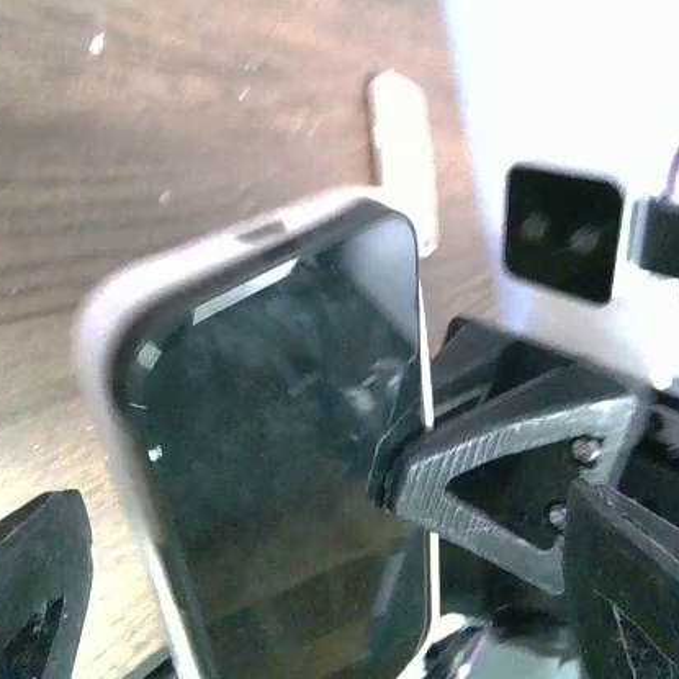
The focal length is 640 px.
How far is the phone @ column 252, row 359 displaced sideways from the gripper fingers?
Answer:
left by 13 mm
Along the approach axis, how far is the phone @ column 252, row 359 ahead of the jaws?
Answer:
about 30 mm
